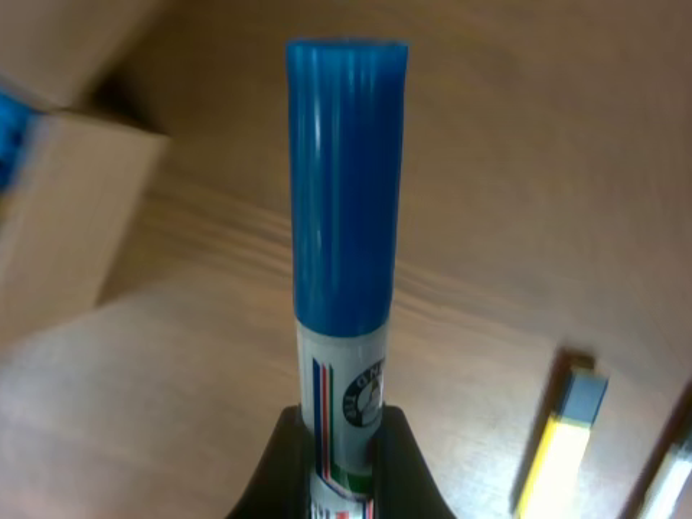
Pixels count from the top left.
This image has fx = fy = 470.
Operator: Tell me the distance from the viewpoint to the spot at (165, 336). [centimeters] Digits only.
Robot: 32.7
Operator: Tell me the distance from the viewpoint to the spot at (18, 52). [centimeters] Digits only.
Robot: 21.3
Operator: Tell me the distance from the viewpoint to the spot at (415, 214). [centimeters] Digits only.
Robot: 29.4
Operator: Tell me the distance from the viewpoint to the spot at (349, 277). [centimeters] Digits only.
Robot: 6.6
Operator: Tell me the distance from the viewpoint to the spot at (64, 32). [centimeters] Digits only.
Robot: 21.9
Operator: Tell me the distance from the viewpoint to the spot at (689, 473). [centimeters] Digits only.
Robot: 29.6
